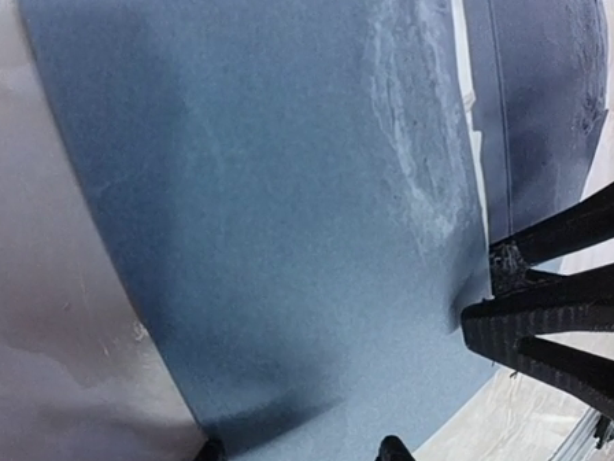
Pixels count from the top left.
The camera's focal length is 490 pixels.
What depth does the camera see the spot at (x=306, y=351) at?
I'd estimate 4.1 in.
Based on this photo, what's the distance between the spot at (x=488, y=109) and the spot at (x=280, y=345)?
Roughly 3.3 in in a straight line.
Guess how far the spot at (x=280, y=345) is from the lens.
The camera is 3.9 in from the spot at (x=280, y=345).
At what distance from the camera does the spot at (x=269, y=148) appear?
I'd estimate 3.3 in.
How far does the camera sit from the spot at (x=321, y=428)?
It's 4.5 in away.
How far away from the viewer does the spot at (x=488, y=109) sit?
It's roughly 4.9 in from the lens.
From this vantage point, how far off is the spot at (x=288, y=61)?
Looks like 3.3 in.
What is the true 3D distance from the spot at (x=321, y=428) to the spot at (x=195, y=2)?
Just about 3.9 in.
